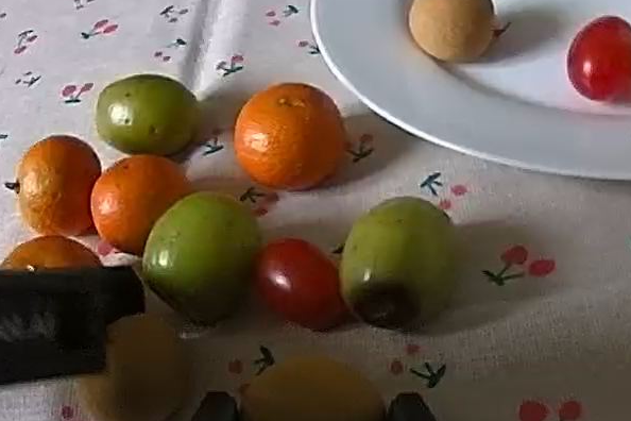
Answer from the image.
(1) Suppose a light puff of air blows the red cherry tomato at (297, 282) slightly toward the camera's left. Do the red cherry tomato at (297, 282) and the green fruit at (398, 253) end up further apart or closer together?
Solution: further apart
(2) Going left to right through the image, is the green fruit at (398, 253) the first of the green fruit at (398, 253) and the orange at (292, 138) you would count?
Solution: no
